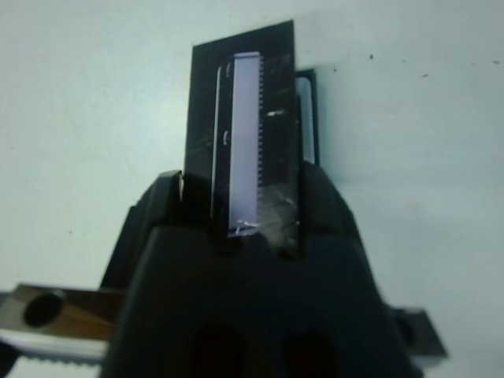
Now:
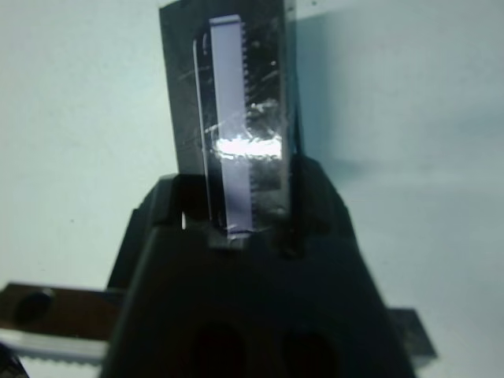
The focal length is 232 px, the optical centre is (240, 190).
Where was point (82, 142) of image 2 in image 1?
[119, 158]
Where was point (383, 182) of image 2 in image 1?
[385, 214]
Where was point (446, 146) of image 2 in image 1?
[433, 189]
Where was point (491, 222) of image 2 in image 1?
[469, 253]
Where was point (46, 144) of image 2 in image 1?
[81, 155]
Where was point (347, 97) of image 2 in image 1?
[359, 145]
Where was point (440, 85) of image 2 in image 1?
[429, 144]
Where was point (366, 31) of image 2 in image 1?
[376, 100]
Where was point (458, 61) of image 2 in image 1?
[443, 128]
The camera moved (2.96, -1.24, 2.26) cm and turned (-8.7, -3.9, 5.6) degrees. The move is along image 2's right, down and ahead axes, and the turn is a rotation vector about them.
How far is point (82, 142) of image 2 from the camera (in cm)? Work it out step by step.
In image 1: (119, 158)
Lens distortion: small
With the camera's turn undone = (119, 158) rotated by (8.7, 3.9, -5.6) degrees = (131, 134)
Parallax in x = 131 − 82 = 49 px
Pixels from centre = 131 − 240 = -109 px
Depth = (focal length × move right − pixels from centre × move ahead) / parallax = (232 × 2.96 − (-109) × 2.26) / 49 = (686.72 − (-246.34)) / 49 = 933.06 / 49 = 19.0 cm
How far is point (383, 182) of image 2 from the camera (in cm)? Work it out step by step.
In image 1: (385, 214)
Lens distortion: small
With the camera's turn undone = (385, 214) rotated by (8.7, 3.9, -5.6) degrees = (408, 163)
Parallax in x = 408 − 383 = 25 px
Pixels from centre = 408 − 240 = 168 px
Depth = (focal length × move right − pixels from centre × move ahead) / parallax = (232 × 2.96 − 168 × 2.26) / 25 = (686.72 − 379.68) / 25 = 307.04 / 25 = 12.3 cm
